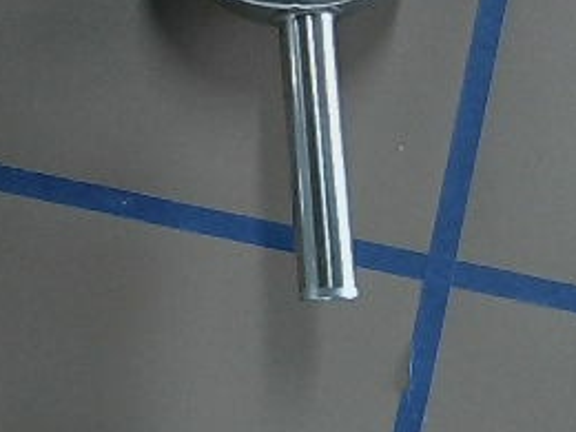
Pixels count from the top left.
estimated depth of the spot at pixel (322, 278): 0.33m
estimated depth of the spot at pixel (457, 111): 0.39m
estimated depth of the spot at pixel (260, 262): 0.38m
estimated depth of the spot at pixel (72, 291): 0.38m
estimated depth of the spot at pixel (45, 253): 0.38m
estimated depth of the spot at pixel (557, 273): 0.39m
